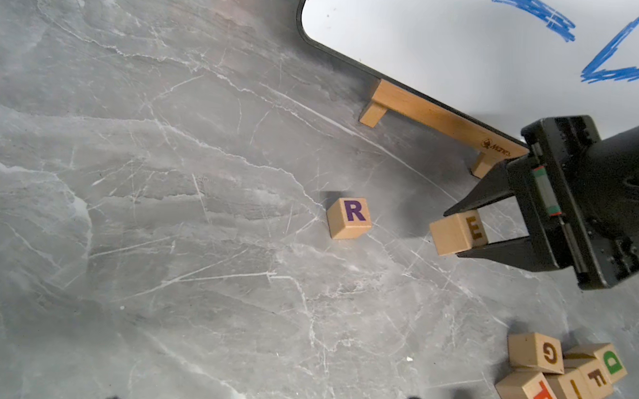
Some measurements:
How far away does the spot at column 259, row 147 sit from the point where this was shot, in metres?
0.341 m
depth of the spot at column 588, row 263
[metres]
0.216 m
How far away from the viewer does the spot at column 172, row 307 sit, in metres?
0.241 m
